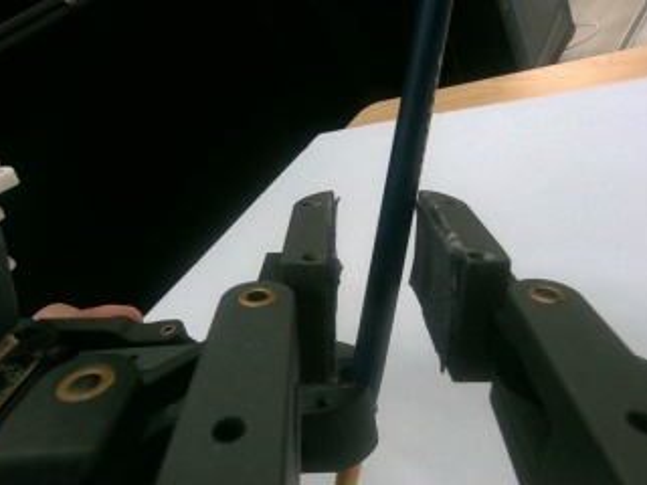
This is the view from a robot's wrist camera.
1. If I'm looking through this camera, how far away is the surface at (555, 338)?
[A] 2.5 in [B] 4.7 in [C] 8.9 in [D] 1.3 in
A
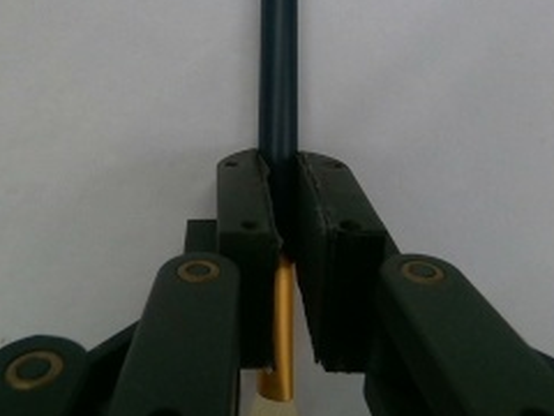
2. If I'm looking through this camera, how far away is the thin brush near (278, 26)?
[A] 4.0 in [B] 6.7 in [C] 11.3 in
A
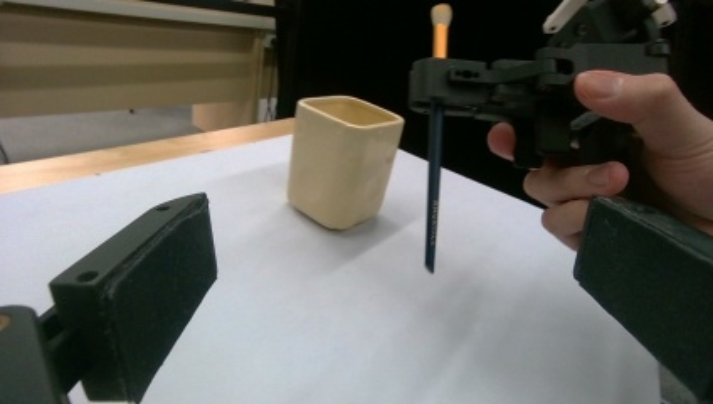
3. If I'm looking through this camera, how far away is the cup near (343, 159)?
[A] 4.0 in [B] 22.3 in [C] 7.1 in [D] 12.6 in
D
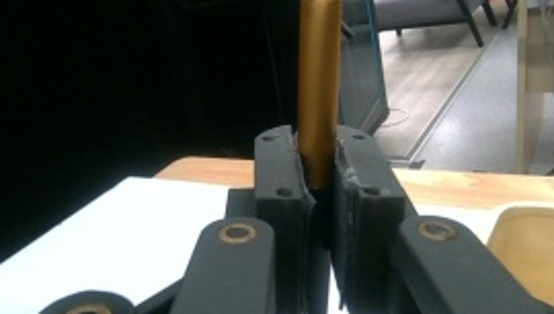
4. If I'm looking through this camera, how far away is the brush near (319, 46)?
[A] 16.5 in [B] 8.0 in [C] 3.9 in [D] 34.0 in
C
